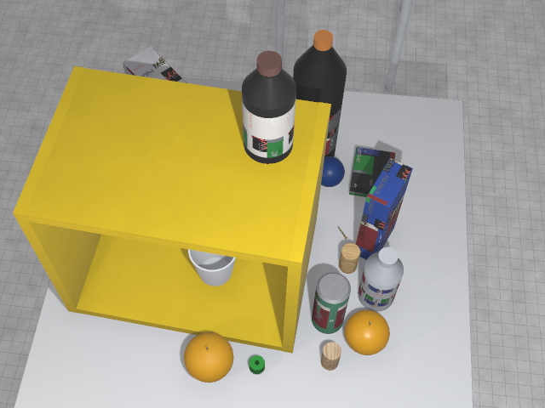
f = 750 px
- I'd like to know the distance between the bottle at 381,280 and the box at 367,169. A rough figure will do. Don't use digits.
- One foot
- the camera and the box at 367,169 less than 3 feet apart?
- No
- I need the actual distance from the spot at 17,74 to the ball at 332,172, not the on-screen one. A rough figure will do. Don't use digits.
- Five feet
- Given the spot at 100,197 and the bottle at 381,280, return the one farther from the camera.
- The bottle at 381,280
